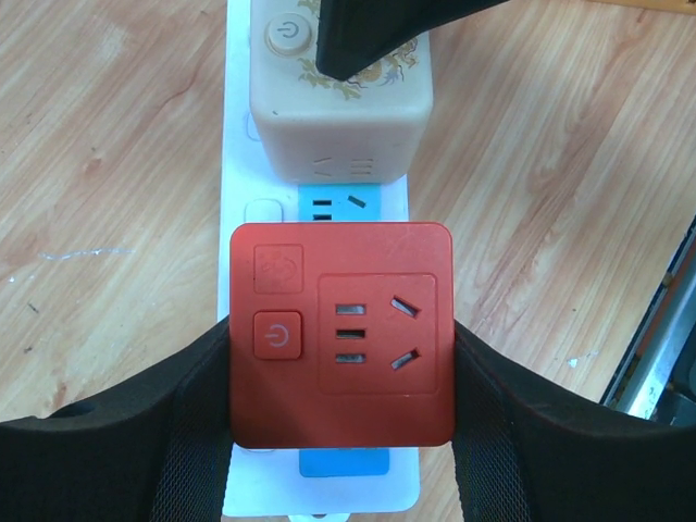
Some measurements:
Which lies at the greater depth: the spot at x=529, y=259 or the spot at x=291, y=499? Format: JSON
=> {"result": "spot at x=529, y=259"}
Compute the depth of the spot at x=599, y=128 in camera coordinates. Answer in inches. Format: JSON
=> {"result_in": 9.4}
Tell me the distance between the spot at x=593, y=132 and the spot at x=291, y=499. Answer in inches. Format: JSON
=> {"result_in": 8.7}
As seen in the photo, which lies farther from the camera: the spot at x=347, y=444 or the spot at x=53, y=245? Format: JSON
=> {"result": "spot at x=53, y=245"}
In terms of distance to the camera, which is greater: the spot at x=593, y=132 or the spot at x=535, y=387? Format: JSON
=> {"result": "spot at x=593, y=132"}
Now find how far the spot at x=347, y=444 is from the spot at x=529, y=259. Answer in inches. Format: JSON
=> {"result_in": 5.7}
